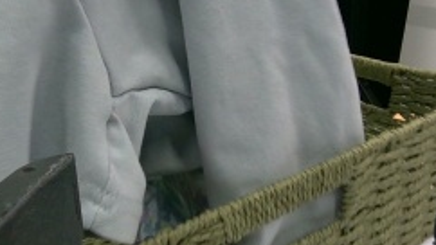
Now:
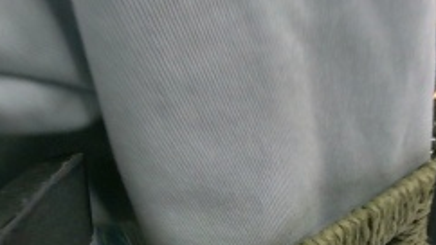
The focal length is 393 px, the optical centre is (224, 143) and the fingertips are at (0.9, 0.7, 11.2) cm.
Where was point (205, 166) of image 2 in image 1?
[238, 130]
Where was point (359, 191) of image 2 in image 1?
[318, 157]
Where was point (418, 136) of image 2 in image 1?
[353, 126]
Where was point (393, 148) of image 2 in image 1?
[338, 132]
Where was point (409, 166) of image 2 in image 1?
[350, 144]
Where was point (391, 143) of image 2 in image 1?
[337, 129]
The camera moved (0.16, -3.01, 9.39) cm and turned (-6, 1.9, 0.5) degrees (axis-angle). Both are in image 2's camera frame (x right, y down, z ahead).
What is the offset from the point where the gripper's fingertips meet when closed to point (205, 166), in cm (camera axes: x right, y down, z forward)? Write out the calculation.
In image 1: (238, 130)
Lens distortion: small
With the camera's turn undone = (238, 130) rotated by (6, -1.9, -0.5) degrees = (225, 88)
Disparity in y = 88 - 166 = -78 px
Pixels from centre = 88 - 143 = -55 px
Depth = (focal length * move down - pixels from centre * move ahead) / disparity = (393 * (-3.01) - (-55) * 9.39) / (-78) = (-1182.93 - (-516.45)) / (-78) = -666.48 / (-78) = 8.5 cm
Right of the camera = (x - centre x) * depth / focal length = (205 - 224) * 8.5 / 393 = -0.4 cm
Down from the camera = (y - centre y) * depth / focal length = (166 - 143) * 8.5 / 393 = 0.5 cm
From the fingertips = (right, down, depth) - fingertips = (-0.4, 0.5, 8.5) - (0.9, 0.7, 11.2) = (-1.3, -0.2, -2.7) cm
Between the fingers? maybe
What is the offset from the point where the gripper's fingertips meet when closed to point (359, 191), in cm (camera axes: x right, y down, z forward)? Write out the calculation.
In image 1: (318, 157)
Lens distortion: small
With the camera's turn undone = (318, 157) rotated by (6, -1.9, -0.5) degrees = (304, 115)
Disparity in y = 115 - 191 = -76 px
Pixels from centre = 115 - 143 = -28 px
Depth = (focal length * move down - pixels from centre * move ahead) / disparity = (393 * (-3.01) - (-28) * 9.39) / (-76) = (-1182.93 - (-262.92)) / (-76) = -920.01 / (-76) = 12.1 cm
Right of the camera = (x - centre x) * depth / focal length = (359 - 224) * 12.1 / 393 = 4.2 cm
Down from the camera = (y - centre y) * depth / focal length = (191 - 143) * 12.1 / 393 = 1.5 cm
From the fingertips = (right, down, depth) - fingertips = (4.2, 1.5, 12.1) - (0.9, 0.7, 11.2) = (3.3, 0.8, 0.9) cm
Between the fingers? maybe
